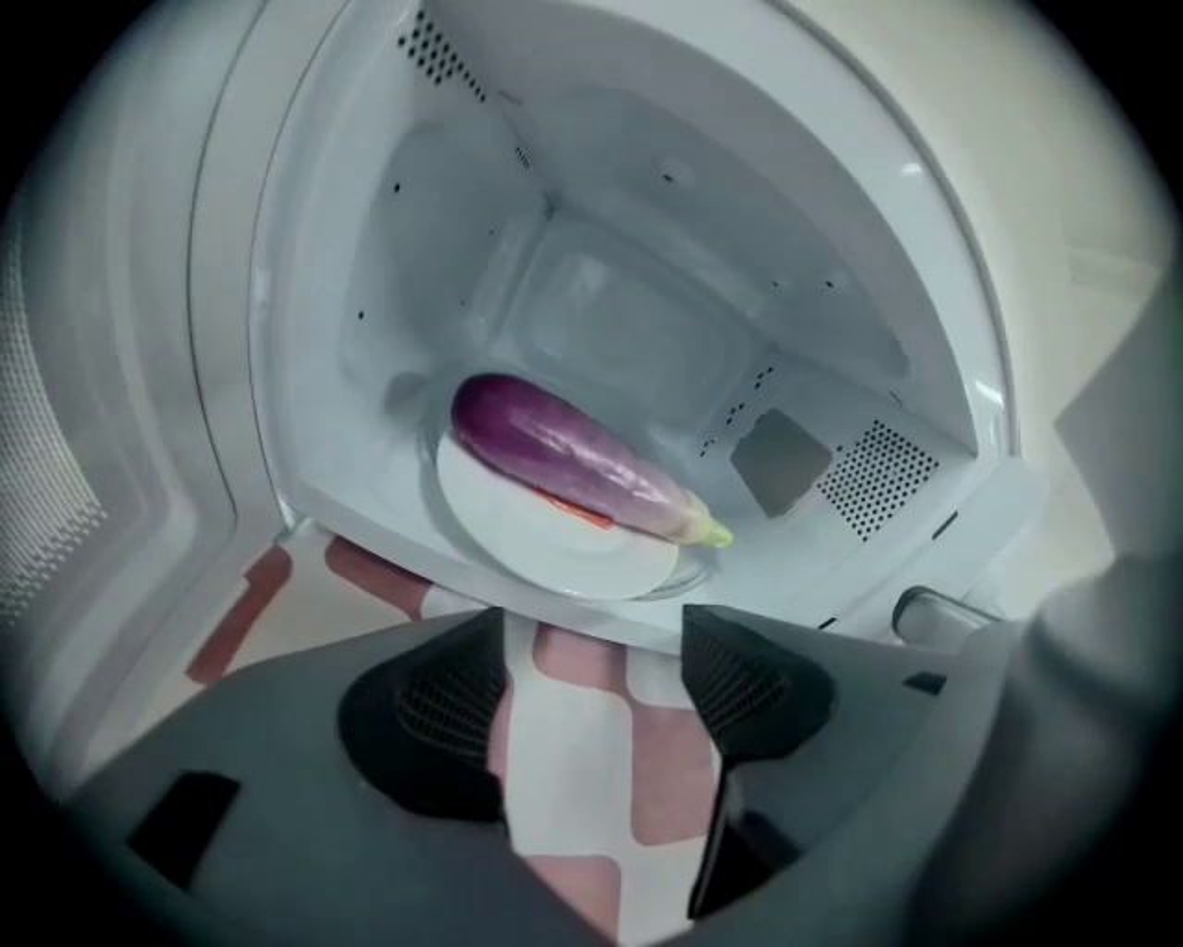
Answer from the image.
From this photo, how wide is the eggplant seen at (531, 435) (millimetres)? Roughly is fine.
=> Around 42 millimeters.
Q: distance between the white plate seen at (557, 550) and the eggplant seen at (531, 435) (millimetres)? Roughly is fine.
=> Around 58 millimeters.
